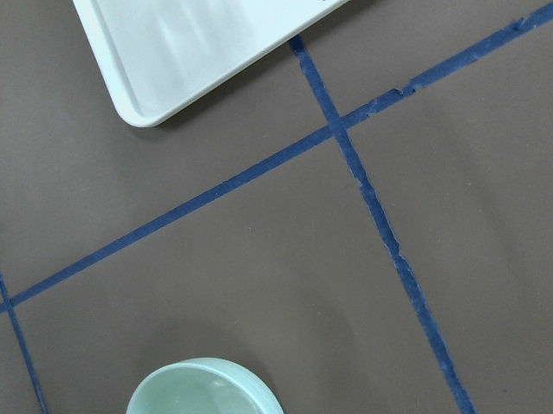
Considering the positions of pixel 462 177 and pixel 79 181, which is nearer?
pixel 462 177

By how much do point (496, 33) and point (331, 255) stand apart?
18.7 cm

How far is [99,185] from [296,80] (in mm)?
214

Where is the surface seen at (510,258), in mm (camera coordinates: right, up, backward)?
(154, -34, -263)

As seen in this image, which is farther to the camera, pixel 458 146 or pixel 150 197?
pixel 150 197

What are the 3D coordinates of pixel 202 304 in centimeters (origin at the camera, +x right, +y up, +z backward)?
(-6.5, -8.5, -35.0)

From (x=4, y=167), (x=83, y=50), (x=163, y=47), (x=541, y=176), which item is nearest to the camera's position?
(x=541, y=176)

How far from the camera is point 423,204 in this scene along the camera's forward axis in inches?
11.04

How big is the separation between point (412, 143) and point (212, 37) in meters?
0.18

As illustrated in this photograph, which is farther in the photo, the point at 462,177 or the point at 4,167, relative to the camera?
the point at 4,167

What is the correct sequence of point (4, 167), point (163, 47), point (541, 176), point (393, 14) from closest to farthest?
1. point (541, 176)
2. point (393, 14)
3. point (163, 47)
4. point (4, 167)

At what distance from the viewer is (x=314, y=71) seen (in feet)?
0.99

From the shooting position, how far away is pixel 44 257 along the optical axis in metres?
0.42

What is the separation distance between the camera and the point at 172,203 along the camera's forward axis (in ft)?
1.17

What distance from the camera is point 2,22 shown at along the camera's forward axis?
422mm

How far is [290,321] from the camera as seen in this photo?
32.1 cm

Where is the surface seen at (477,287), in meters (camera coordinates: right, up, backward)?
(0.136, -0.054, -0.271)

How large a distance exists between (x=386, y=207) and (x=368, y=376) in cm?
12.7

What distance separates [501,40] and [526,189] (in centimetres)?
9.8

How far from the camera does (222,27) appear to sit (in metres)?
0.33

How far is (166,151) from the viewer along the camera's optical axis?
1.166 ft

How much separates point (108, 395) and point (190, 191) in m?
0.22

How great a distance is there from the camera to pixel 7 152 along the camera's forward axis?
1.407 feet
